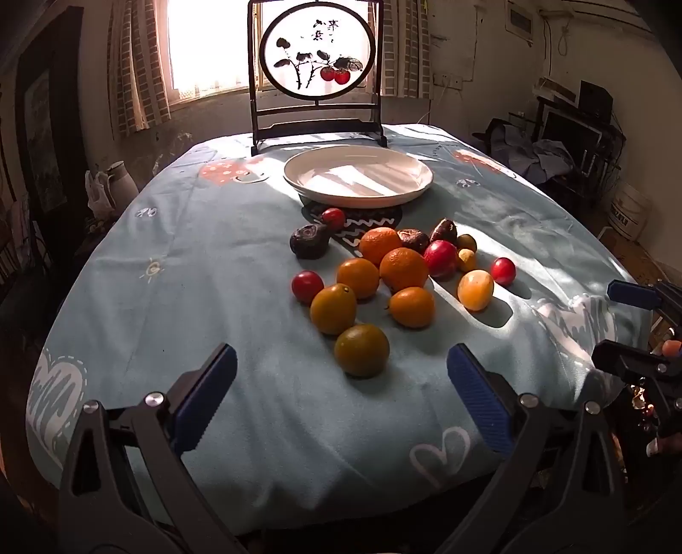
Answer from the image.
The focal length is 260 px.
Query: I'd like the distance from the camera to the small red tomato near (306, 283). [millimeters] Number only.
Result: 233
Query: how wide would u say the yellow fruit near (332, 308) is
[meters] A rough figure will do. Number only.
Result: 0.04
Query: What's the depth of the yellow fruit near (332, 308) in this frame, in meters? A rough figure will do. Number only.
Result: 0.20
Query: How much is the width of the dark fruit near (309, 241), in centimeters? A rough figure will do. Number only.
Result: 4
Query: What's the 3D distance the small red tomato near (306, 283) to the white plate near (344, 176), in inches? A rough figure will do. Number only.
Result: 11
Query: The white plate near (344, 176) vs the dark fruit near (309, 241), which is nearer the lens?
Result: dark fruit
